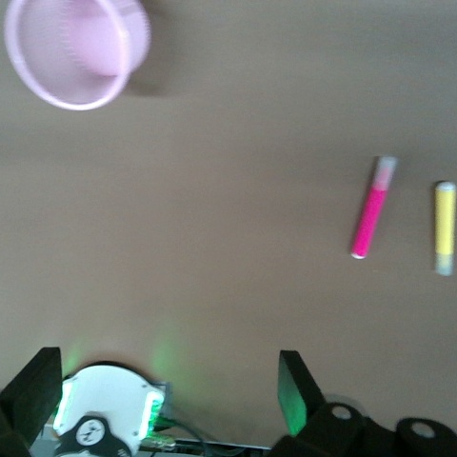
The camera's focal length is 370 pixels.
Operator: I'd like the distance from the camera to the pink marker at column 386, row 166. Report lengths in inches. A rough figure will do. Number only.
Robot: 15
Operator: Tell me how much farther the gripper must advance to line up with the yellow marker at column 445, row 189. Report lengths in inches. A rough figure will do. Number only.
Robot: 9
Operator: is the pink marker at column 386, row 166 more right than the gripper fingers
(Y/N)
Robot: Y.
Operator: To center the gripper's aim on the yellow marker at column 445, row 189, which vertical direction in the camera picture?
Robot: up
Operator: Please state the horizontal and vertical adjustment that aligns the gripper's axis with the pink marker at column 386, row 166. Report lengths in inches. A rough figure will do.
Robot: right by 8; up by 4
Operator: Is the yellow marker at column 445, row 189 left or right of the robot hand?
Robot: right
